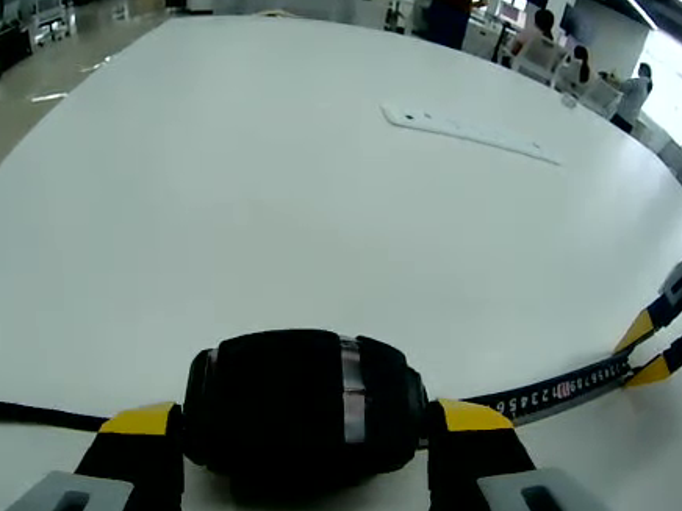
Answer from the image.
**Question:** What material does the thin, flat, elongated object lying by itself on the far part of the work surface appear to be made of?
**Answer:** Apparently plastic

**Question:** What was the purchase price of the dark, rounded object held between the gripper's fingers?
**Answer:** The photo cannot show that.

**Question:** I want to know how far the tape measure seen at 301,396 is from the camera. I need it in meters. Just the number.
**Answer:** 0.077

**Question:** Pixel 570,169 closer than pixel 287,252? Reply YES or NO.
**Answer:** NO.

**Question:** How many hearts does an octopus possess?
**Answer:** An octopus possesses three hearts.

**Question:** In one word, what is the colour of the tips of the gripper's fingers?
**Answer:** Yellow

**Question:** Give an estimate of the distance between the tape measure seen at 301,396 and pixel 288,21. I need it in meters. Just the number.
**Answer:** 0.852

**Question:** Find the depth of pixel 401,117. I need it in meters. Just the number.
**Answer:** 0.377

